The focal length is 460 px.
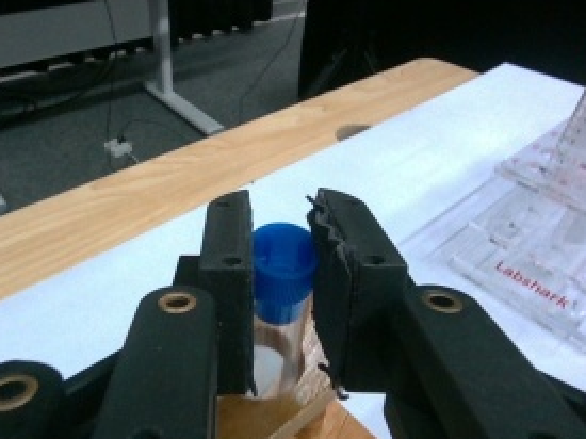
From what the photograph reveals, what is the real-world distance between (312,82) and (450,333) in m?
1.565

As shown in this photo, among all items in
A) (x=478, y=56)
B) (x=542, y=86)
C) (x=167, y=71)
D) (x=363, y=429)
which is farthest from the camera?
(x=167, y=71)

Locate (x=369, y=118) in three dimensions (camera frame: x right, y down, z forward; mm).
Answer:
(75, -102, 476)

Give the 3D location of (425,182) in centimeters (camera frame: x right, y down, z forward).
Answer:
(9.7, -2.8, 35.9)

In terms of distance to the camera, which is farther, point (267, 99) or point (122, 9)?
point (267, 99)

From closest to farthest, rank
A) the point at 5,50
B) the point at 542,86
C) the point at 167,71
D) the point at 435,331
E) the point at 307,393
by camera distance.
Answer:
the point at 435,331
the point at 307,393
the point at 542,86
the point at 5,50
the point at 167,71

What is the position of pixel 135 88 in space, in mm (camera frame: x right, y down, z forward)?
(-649, -540, 1840)

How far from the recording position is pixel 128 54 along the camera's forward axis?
208.4cm

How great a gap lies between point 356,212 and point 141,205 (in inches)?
10.58

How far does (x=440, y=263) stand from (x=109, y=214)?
0.732 feet

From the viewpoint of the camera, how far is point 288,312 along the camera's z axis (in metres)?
0.094

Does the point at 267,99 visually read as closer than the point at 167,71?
No

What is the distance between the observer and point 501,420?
2.02 inches

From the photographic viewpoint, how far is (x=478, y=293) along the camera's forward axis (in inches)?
10.82

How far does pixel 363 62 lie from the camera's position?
151.5 centimetres

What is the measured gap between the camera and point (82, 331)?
220 millimetres

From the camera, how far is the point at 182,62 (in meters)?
2.093

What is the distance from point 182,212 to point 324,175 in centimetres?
10.9

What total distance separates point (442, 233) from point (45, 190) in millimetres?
1264

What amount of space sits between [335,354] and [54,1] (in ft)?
6.469

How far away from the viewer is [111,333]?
221 millimetres

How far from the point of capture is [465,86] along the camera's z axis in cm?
51.0
